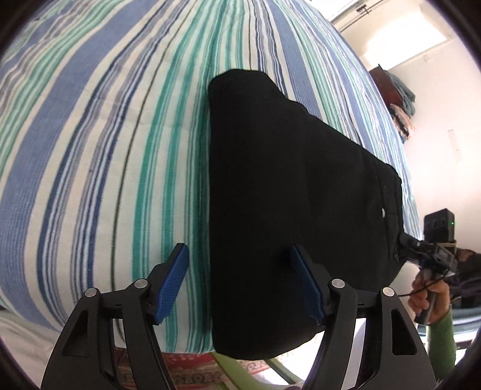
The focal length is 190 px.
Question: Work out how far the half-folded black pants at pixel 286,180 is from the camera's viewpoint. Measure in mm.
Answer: about 141 millimetres

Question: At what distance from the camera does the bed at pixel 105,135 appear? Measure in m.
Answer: about 0.125 metres

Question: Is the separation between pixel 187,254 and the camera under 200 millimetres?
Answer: yes

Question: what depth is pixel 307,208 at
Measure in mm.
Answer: about 147 millimetres

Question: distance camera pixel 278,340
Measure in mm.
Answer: about 97 millimetres

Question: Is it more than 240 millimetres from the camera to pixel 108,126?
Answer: no

